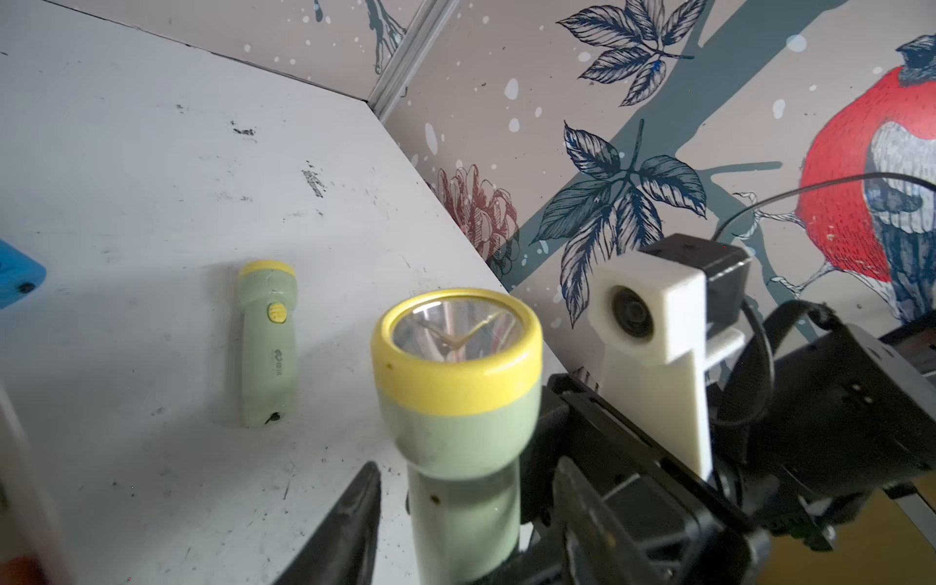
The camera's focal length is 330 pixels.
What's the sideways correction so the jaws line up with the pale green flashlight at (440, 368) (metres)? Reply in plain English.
The lateral shift required before the jaws line up with the pale green flashlight at (440, 368) is 0.006 m to the left.
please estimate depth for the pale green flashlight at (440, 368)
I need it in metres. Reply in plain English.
The camera is separated from the pale green flashlight at (440, 368) by 0.069 m.
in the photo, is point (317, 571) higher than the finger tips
No.
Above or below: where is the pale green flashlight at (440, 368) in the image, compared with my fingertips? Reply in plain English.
In the image, the pale green flashlight at (440, 368) is above the fingertips.
